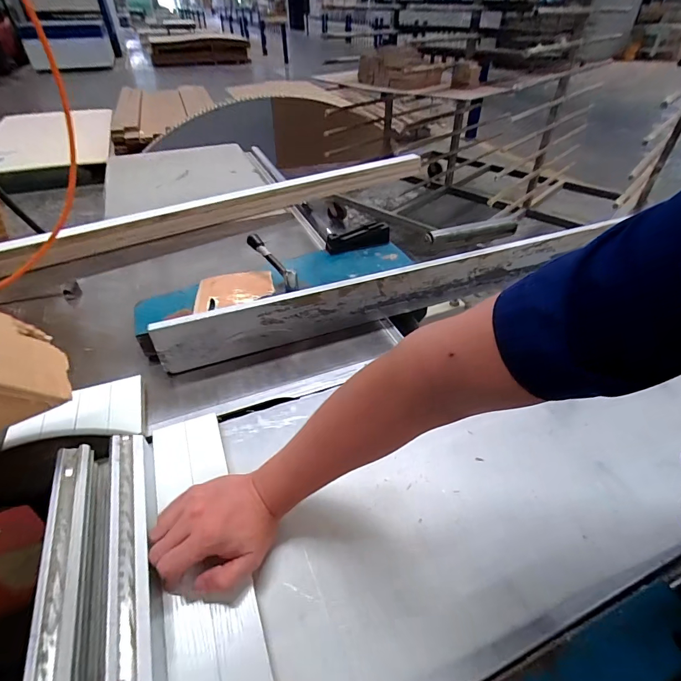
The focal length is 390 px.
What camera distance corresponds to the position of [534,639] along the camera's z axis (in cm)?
36.4

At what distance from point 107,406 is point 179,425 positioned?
0.112 meters

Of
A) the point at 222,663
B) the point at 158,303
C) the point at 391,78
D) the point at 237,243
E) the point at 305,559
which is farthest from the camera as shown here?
the point at 391,78

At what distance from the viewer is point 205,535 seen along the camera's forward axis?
36.1 centimetres

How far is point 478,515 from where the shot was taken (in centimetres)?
45.3

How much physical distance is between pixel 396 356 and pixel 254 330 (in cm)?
37.9

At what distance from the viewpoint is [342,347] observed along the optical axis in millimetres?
672

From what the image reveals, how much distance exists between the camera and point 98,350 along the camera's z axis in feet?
2.197

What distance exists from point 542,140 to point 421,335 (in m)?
2.324

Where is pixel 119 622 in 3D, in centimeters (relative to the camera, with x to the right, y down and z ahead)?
(-18.0, 23.0, 31.7)

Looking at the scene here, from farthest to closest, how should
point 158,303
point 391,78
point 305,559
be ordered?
point 391,78 → point 158,303 → point 305,559

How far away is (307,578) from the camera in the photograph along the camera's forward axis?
39.8 centimetres

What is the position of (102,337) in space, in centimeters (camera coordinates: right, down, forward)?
(-43.3, -0.6, 70.4)

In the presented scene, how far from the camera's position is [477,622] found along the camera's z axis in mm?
372

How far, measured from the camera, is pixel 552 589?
39.2 cm

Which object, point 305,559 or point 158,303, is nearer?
point 305,559

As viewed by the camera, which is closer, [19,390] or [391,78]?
[19,390]

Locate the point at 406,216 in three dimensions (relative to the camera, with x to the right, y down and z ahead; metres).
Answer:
(0.461, -0.862, 2.699)

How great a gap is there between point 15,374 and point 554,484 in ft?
1.981

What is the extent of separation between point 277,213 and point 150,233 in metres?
0.343

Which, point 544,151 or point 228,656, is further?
point 544,151

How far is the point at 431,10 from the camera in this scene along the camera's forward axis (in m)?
2.079

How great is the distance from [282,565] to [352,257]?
566 mm
